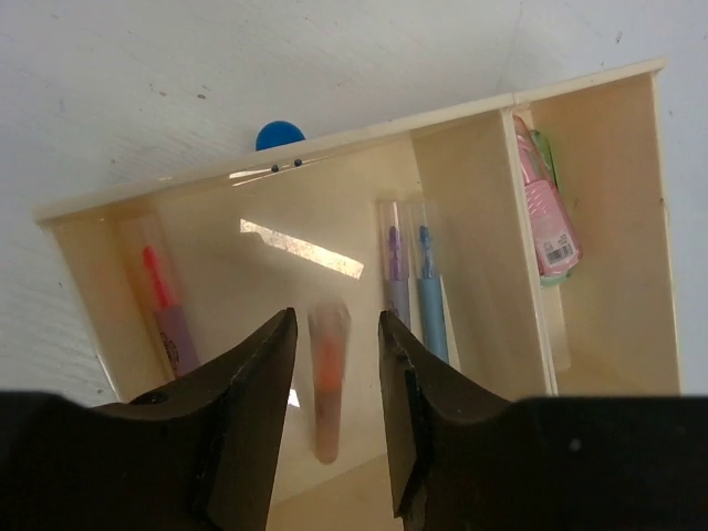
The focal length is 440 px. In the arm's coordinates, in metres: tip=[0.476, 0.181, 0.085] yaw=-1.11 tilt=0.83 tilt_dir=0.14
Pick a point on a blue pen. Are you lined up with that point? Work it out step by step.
Blue pen: at (426, 271)
Where the gripper would land if lowered straight down: (300, 293)
Error right in the image: about 0.064 m
Error up in the image: about 0.008 m
Image right, in the arm's axes = (cos(yaw), sin(yaw)) = (cos(-1.11), sin(-1.11)) = (0.445, -0.896)
Image up, in the arm's axes = (-sin(yaw), cos(yaw)) = (0.896, 0.445)
Move = error right * image right + error up * image up = 0.064 * (0.445, -0.896) + 0.008 * (0.896, 0.445) = (0.036, -0.054) m
New position = tip + move = (0.476, 0.181) + (0.036, -0.054) = (0.512, 0.127) m
Distance to move = sqrt(0.036^2 + (-0.054)^2) = 0.065 m
Lined up (within 0.02 m)? 0.065 >= 0.02, so no
